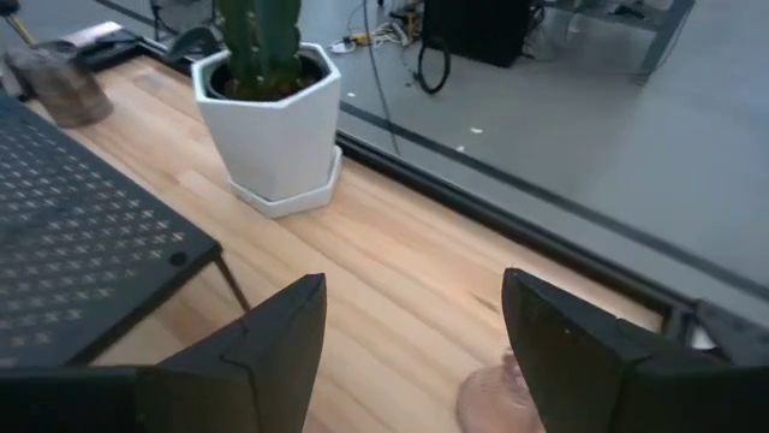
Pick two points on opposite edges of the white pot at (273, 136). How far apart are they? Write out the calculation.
Real size ≈ 11.6 cm
Edge pixels: (213, 137), (335, 126)
Size in pixels = sqrt((335 - 213)^2 + (137 - 126)^2) = 122 px
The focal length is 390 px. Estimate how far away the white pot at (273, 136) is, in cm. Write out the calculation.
Distance = focal length * real size / size in pixels = 390 * 11.6 / 122 = 37.1 cm
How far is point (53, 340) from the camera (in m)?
0.20
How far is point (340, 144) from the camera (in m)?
0.49
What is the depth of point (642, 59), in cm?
244.1
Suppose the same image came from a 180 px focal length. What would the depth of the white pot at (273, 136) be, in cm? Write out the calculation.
Distance = focal length * real size / size in pixels = 180 * 11.6 / 122 = 17.1 cm
